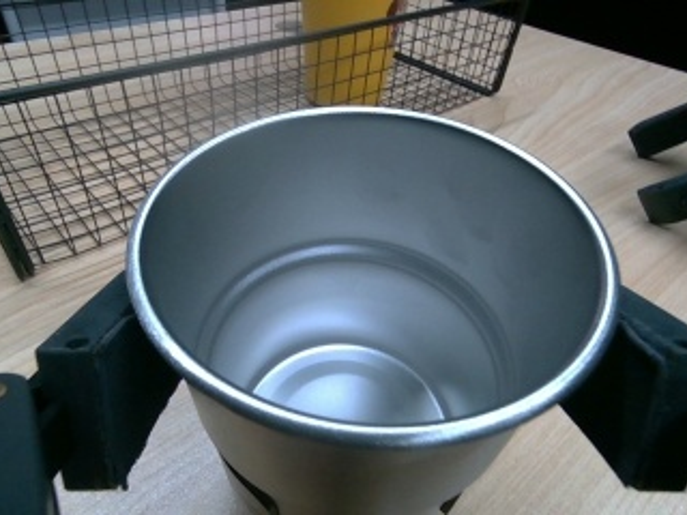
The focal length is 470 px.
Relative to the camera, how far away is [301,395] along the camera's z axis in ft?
0.386

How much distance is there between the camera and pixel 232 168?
3.54 inches

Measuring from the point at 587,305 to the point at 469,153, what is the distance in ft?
0.122

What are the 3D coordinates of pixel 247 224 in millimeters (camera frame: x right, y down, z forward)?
(-21, -7, 99)

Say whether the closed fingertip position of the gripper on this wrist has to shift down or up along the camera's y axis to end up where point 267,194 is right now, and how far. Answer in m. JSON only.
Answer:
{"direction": "up", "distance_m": 0.020}

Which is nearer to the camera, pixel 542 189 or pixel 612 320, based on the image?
pixel 612 320

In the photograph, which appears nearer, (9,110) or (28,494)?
(28,494)

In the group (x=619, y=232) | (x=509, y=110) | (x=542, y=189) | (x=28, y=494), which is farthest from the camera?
(x=509, y=110)

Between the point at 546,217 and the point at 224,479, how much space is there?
12.6 cm

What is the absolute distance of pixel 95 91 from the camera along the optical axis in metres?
0.341

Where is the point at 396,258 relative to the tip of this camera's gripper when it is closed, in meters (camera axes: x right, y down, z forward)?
(0.011, -0.006, 0.004)

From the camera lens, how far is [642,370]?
0.067 metres

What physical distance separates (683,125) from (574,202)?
307 millimetres

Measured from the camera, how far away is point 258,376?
0.119 meters

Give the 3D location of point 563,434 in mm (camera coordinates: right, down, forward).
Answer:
(78, 63, 171)

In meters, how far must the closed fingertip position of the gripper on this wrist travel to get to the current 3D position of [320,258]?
0.011

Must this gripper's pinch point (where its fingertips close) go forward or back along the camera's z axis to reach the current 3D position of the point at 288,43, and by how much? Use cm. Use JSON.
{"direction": "forward", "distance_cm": 10.8}

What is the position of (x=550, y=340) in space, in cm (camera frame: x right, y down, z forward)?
(3.5, 1.4, 8.1)

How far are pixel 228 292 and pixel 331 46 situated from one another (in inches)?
10.18

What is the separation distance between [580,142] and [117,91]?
0.348 meters

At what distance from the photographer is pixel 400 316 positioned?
125 mm

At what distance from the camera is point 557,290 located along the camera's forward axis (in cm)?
8.3

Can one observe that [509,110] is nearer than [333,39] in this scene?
No

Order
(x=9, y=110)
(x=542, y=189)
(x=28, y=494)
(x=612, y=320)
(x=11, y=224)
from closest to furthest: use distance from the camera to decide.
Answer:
1. (x=28, y=494)
2. (x=612, y=320)
3. (x=542, y=189)
4. (x=11, y=224)
5. (x=9, y=110)

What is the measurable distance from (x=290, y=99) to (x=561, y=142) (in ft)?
0.657

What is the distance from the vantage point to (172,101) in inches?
13.27

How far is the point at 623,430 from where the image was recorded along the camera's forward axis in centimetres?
7.2
